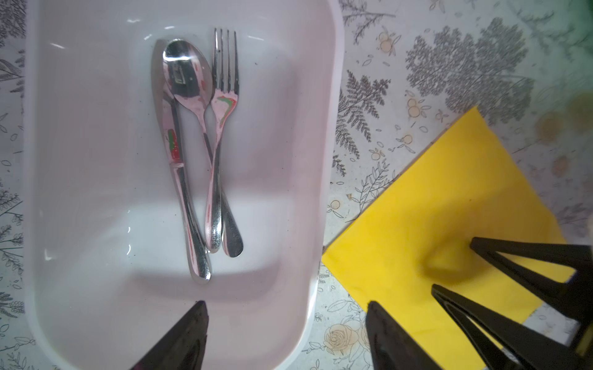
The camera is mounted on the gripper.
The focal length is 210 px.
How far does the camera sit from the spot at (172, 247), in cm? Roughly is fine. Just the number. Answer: 18
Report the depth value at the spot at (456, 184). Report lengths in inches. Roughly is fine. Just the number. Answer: 8
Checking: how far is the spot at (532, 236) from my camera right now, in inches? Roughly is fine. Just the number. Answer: 8
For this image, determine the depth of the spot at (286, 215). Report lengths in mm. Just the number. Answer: 189
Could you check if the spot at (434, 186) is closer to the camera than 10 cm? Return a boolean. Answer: False
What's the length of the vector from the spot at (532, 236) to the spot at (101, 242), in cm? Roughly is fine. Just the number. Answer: 40
